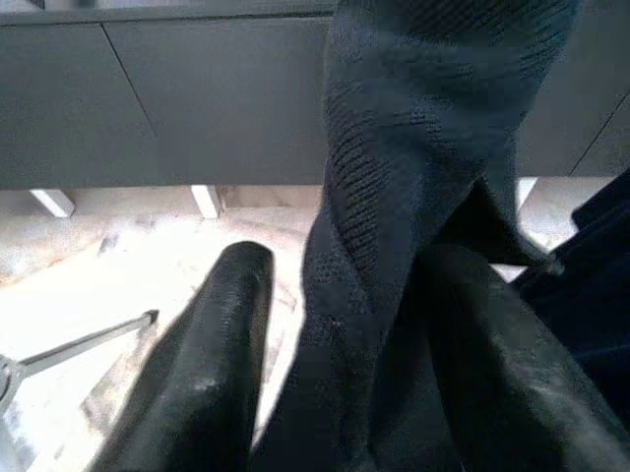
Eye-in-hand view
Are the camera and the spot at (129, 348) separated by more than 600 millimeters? yes
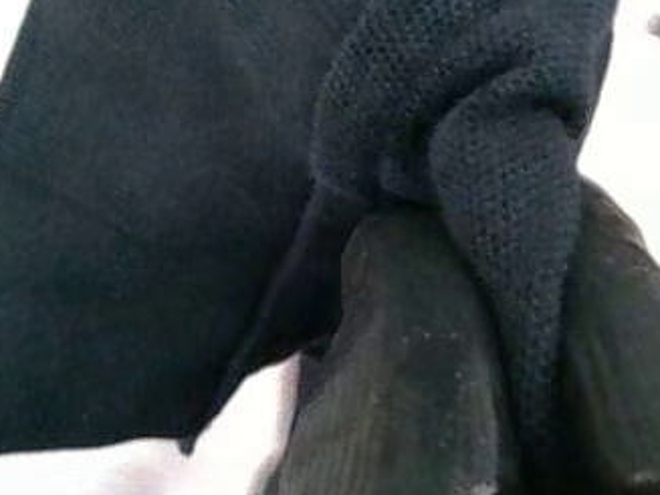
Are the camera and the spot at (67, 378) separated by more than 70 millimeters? yes
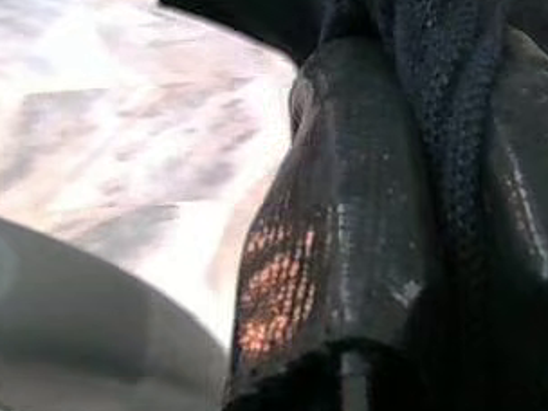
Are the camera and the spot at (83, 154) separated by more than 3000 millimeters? no
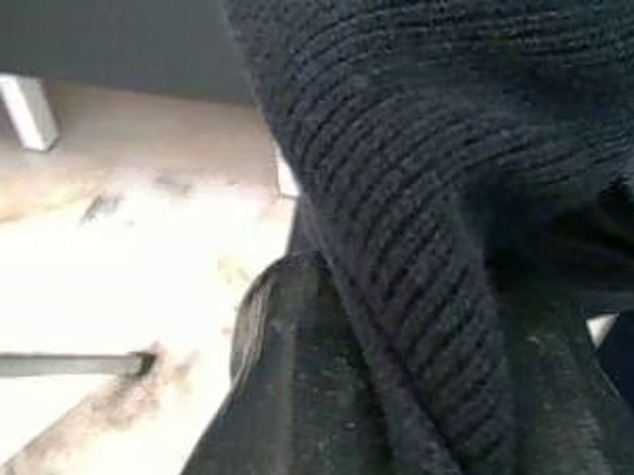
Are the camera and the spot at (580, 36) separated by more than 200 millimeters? no
